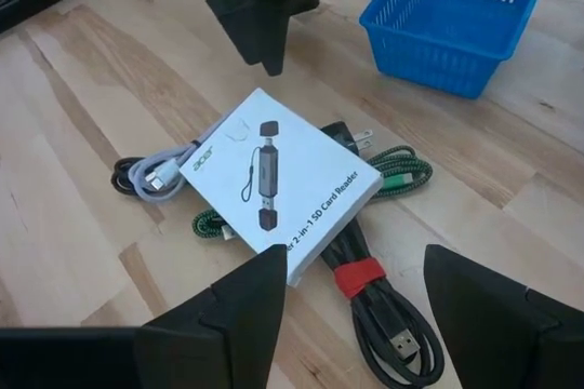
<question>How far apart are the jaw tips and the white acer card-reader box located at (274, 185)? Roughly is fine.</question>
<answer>12 cm</answer>
